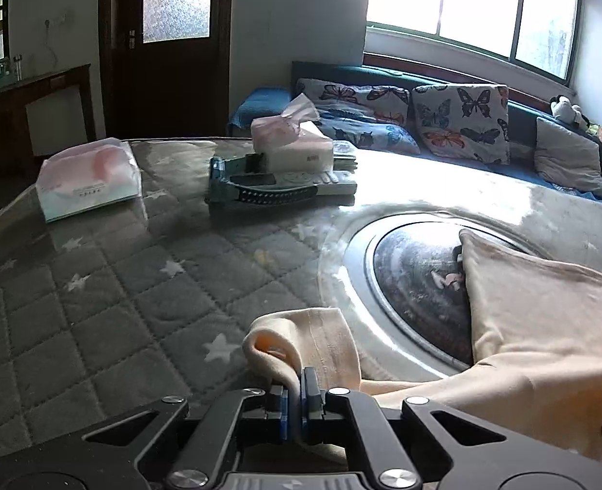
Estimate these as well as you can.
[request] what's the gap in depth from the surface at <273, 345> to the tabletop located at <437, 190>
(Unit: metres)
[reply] 0.314 m
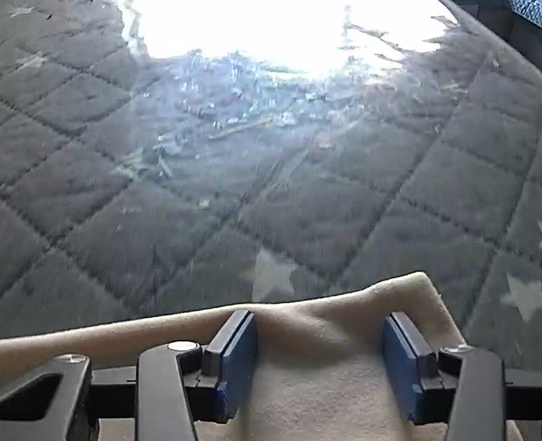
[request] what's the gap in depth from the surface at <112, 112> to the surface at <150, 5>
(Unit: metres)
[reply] 0.114 m
